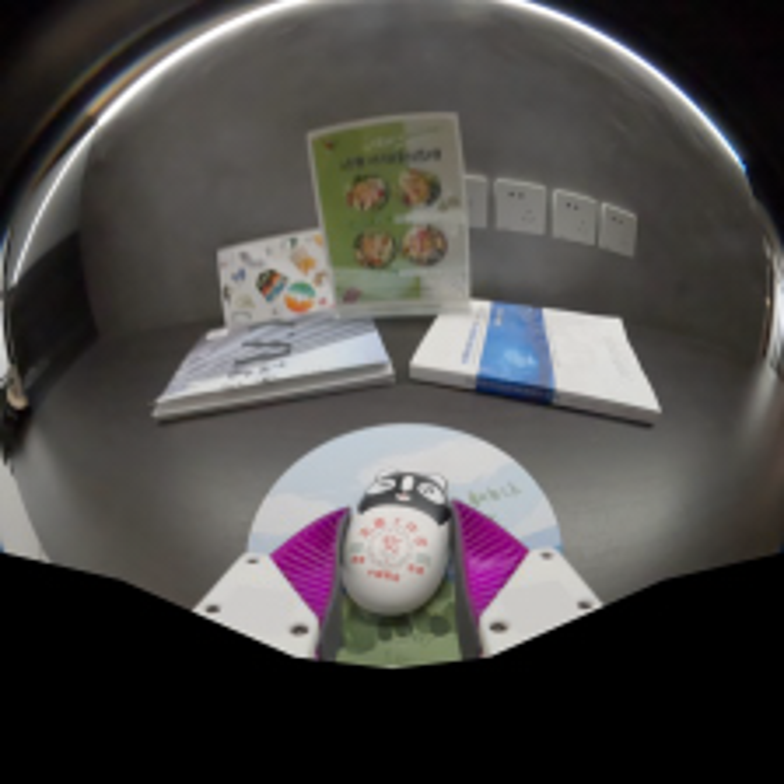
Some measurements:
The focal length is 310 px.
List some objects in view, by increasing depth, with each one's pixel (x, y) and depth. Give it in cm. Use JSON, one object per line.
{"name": "round mouse pad", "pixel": [337, 474], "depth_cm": 23.4}
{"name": "white book with blue band", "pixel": [533, 355], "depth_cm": 33.3}
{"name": "grey book", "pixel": [246, 365], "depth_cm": 36.7}
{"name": "white wall socket", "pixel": [617, 232], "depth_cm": 38.0}
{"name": "white wall socket", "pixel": [575, 215], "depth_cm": 38.5}
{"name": "white wall socket", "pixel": [477, 190], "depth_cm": 39.7}
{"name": "white wall socket", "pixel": [519, 204], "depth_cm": 39.8}
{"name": "white patterned card", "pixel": [278, 278], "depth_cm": 48.1}

